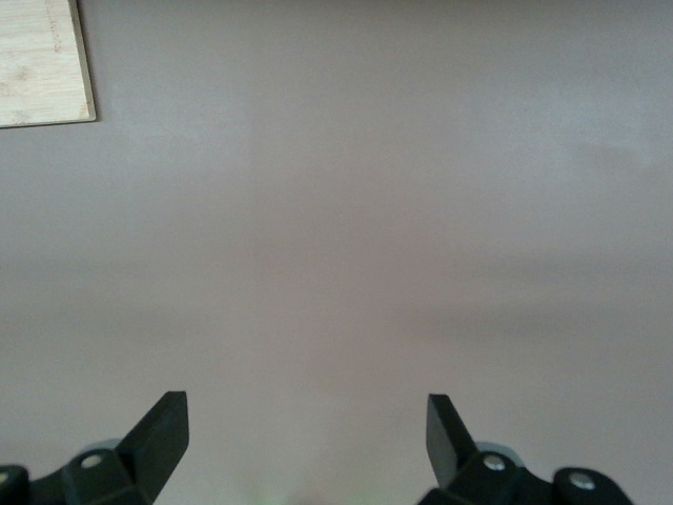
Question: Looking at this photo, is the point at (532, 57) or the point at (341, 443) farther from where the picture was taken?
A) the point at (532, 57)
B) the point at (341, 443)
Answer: B) the point at (341, 443)

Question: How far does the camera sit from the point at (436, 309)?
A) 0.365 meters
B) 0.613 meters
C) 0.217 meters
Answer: B) 0.613 meters

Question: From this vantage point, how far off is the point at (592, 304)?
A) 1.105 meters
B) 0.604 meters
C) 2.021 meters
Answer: B) 0.604 meters

